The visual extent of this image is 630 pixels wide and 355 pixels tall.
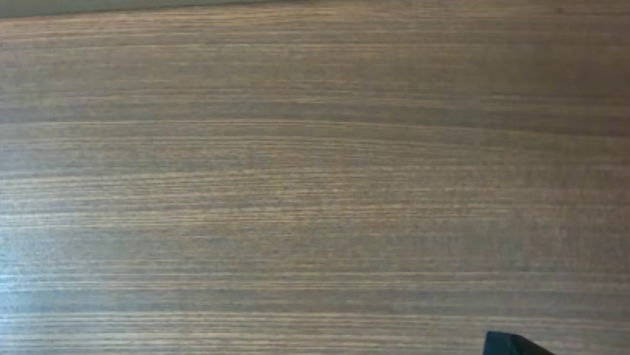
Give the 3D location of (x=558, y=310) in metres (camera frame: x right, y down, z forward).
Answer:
(0.144, 0.079, 0.323)

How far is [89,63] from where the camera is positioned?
14.43 inches

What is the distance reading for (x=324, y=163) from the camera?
34.9 centimetres

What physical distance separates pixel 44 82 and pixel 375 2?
0.26 m

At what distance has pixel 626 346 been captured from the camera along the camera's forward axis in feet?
1.05

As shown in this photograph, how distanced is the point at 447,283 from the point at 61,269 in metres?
0.24

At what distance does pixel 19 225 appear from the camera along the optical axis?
31.6cm

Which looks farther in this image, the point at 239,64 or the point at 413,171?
the point at 239,64

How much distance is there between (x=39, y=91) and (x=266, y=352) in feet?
0.82

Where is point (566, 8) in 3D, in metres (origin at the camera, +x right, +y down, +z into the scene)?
(0.190, -0.129, 0.412)

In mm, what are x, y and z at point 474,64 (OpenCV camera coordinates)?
(114, -82, 387)

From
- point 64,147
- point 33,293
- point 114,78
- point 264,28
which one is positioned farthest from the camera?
point 264,28

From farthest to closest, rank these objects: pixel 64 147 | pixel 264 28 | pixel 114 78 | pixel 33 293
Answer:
1. pixel 264 28
2. pixel 114 78
3. pixel 64 147
4. pixel 33 293

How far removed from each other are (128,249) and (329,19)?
0.23 m

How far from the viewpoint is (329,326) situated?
30.9cm

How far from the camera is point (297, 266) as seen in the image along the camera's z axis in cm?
32.1

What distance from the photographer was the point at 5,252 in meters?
0.31

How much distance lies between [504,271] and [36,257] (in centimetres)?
29.7

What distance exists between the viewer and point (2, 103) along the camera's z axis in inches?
13.74

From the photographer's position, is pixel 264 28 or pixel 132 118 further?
pixel 264 28

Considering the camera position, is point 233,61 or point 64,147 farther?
point 233,61

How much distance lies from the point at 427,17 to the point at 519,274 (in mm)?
199

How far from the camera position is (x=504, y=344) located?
9.6 centimetres
